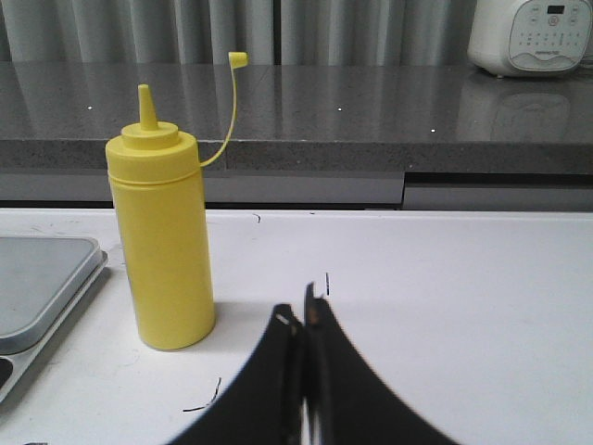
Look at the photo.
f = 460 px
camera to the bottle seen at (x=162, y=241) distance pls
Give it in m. 0.321
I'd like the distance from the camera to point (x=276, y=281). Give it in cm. 45.3
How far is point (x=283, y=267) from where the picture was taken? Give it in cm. 47.5
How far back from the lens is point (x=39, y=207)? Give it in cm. 62.0
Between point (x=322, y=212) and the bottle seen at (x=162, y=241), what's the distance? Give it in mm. 298
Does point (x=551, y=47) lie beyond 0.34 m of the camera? yes
